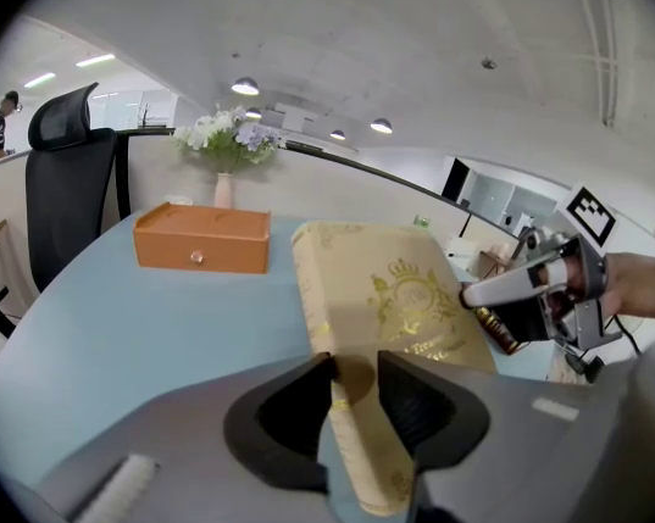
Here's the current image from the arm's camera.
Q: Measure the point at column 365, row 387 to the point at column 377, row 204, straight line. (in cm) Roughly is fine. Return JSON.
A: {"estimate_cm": 80}
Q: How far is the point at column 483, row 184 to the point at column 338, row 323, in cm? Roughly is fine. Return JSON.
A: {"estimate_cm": 594}
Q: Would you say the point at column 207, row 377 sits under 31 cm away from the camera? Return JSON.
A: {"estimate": true}
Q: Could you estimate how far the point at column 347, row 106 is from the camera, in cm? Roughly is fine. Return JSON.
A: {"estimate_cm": 437}
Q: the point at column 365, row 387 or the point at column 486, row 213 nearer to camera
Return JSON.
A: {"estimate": "point at column 365, row 387"}
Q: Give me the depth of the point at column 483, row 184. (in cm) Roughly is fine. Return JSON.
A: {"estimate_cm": 375}
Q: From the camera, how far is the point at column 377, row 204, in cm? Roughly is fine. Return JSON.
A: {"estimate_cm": 79}
